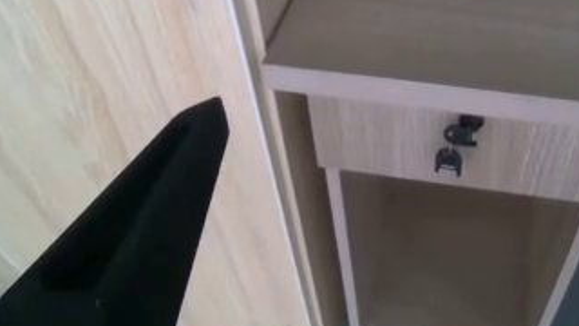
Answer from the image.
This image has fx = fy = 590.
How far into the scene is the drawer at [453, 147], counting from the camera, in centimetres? 50.2 centimetres
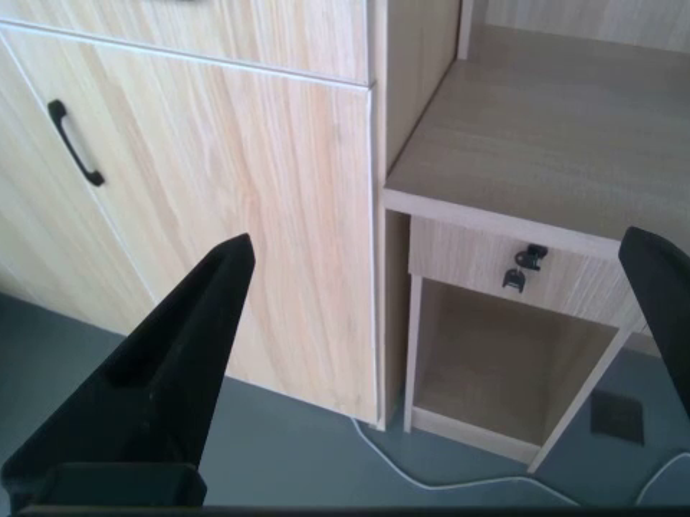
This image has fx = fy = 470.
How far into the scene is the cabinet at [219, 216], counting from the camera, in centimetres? 63.8 centimetres
